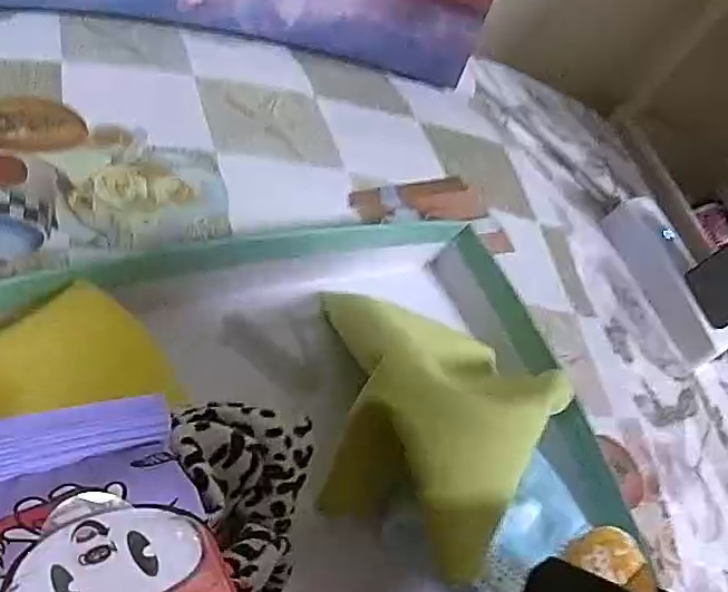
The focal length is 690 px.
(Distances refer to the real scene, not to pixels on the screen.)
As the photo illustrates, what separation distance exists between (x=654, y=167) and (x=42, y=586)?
2.054 feet

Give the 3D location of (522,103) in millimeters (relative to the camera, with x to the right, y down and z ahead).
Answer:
(129, -154, 515)

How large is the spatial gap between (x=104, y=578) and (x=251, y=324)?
16.8 centimetres

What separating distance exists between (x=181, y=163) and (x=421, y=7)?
0.700 ft

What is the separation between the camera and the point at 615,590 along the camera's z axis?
0.471 ft

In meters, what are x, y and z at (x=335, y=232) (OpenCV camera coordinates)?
(-0.010, -0.025, 0.269)

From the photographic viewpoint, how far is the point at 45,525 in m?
0.087

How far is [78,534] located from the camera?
0.289ft

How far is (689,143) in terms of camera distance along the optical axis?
2.337 feet

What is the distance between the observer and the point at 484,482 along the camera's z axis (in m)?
0.203

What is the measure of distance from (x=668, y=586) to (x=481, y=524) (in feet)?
0.552

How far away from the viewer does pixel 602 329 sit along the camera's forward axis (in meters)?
0.381

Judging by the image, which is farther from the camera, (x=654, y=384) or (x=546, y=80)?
(x=546, y=80)

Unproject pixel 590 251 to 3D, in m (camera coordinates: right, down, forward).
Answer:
(0.146, -0.036, 0.426)

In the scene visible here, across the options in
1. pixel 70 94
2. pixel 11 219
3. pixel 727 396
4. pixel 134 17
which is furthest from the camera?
pixel 727 396

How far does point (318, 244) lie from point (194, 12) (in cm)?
18.5

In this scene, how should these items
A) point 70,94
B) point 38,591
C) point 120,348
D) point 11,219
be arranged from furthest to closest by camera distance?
point 70,94, point 11,219, point 120,348, point 38,591

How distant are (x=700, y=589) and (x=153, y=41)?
1.317 feet

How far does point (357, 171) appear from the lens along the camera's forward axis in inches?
13.45

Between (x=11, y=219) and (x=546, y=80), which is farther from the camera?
(x=546, y=80)

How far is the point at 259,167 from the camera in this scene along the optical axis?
30.9cm

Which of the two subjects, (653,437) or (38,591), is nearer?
(38,591)

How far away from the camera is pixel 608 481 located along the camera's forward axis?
0.886 ft
